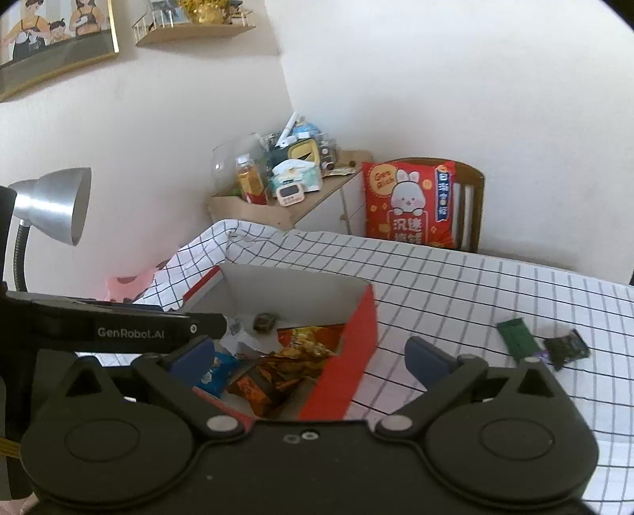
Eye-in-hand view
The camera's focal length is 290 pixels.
Input: Looking at this photo, what's the depth of the surface at (488, 251)?
a. 52.5 centimetres
b. 25.5 centimetres
c. 108.2 centimetres
Output: c
Input: Depth estimate for the surface at (282, 147), please.
a. 52.0 centimetres
b. 101.2 centimetres
c. 196.9 centimetres
Output: b
Input: I'm checking: the surface at (349, 383) further than 18 centimetres from the camera?
a. Yes
b. No
Output: a
Input: between the surface at (221, 257) and the surface at (299, 140) which is further from camera
a. the surface at (221, 257)
b. the surface at (299, 140)
Output: b
Input: distance from camera to the surface at (499, 157)?
a. 85.8 centimetres
b. 158.9 centimetres
Output: a
Input: Quick one: depth of the surface at (466, 345)?
a. 36.7 centimetres
b. 80.0 centimetres
c. 174.5 centimetres
Output: a
Input: In the actual world, the surface at (466, 345) is how far from the surface at (349, 383)?
a. 32.4 centimetres
b. 5.6 centimetres
c. 18.0 centimetres
d. 10.0 centimetres
Output: c
